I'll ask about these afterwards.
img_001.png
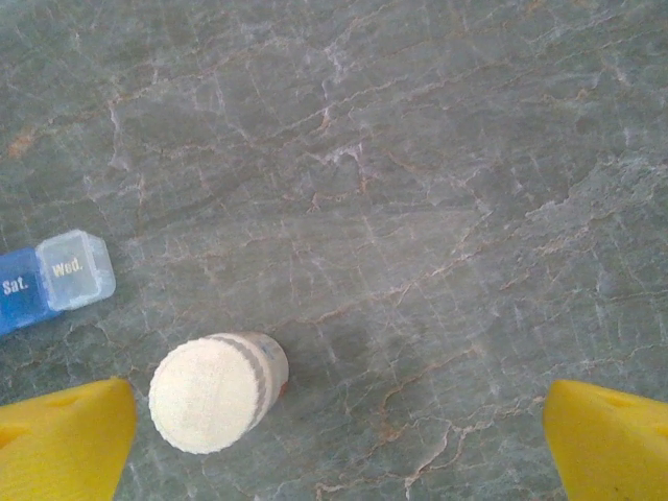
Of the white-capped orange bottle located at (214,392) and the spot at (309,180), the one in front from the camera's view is the white-capped orange bottle located at (214,392).
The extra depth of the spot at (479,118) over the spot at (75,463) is 184 millimetres.
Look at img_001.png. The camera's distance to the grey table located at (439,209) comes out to 247 millimetres.
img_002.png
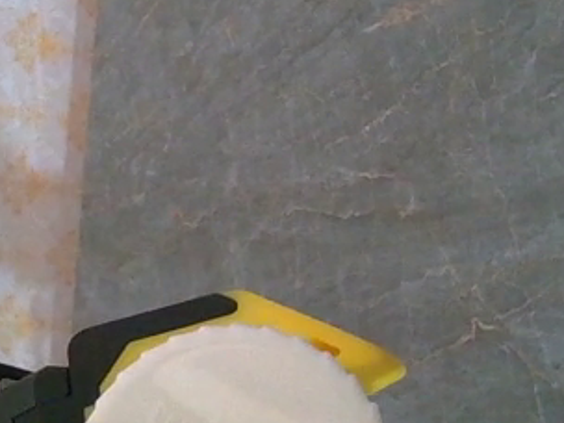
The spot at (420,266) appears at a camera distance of 361 millimetres.
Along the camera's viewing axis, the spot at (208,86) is 515 millimetres out.
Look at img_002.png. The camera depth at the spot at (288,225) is 439 millimetres.
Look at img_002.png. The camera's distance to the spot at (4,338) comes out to 718 millimetres.
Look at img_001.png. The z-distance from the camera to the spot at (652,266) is 239 millimetres.
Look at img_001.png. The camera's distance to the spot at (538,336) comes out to 232 millimetres.
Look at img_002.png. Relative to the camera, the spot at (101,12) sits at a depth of 663 millimetres.
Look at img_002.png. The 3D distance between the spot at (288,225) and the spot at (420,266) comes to 103 millimetres.
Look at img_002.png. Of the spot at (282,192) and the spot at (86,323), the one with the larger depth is the spot at (86,323).
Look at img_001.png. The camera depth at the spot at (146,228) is 247 millimetres.
